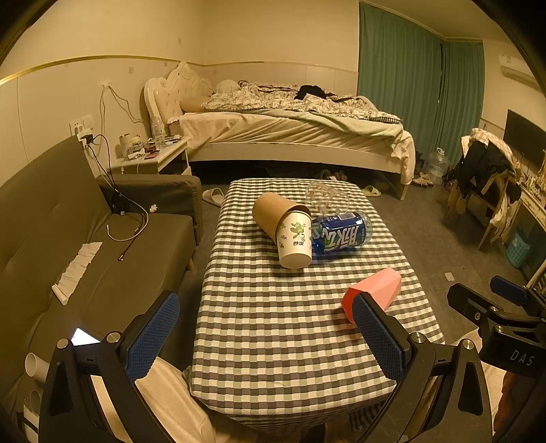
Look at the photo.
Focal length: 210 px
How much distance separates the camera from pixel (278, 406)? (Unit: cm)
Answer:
Somewhere near 18.6 cm.
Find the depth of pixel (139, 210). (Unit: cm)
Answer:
Close to 84.1 cm.
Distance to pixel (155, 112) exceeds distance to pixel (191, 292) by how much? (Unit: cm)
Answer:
That's about 30.7 cm.
